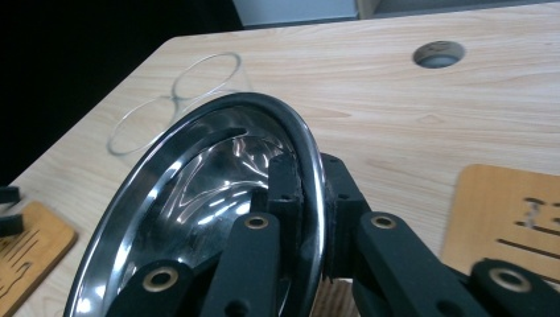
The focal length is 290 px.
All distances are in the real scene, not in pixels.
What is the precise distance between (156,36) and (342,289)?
162.7 cm

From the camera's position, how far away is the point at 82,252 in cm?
29.9

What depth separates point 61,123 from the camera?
1205 millimetres

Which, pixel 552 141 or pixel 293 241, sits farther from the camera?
pixel 552 141

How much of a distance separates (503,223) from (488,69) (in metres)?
0.162

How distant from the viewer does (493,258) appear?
177 mm

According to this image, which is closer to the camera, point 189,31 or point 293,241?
point 293,241

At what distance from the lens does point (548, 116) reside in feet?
0.718

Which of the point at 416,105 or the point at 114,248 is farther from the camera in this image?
the point at 416,105

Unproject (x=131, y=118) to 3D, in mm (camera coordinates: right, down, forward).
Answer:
(-144, -39, 279)

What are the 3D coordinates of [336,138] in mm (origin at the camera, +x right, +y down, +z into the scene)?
(56, -20, 280)

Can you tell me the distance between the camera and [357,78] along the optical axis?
325 millimetres

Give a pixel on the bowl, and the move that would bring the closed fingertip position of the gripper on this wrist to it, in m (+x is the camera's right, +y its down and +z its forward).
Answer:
(200,198), offset (-0.057, 0.018, 0.064)

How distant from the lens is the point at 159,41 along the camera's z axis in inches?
58.86

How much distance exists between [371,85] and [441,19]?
0.435 ft

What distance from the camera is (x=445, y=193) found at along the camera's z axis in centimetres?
20.9

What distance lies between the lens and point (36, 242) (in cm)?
32.5

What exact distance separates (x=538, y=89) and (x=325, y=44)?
240 millimetres
